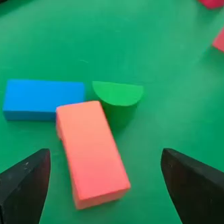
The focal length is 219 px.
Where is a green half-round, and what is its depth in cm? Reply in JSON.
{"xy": [118, 96], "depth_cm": 15.5}
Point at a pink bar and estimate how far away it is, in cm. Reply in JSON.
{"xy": [91, 152], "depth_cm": 13.1}
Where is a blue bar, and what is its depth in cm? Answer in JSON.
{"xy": [41, 99], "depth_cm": 16.7}
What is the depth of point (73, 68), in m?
0.204
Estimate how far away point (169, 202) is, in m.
0.147
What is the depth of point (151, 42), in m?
0.233
